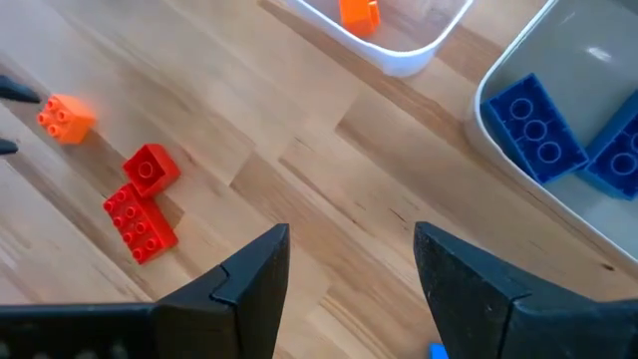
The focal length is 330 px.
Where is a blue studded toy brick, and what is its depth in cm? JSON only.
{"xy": [539, 144], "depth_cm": 20.3}
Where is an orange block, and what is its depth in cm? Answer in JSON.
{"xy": [65, 118], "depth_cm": 28.2}
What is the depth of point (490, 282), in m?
0.065
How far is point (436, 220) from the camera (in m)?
0.243
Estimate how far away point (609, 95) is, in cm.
21.2
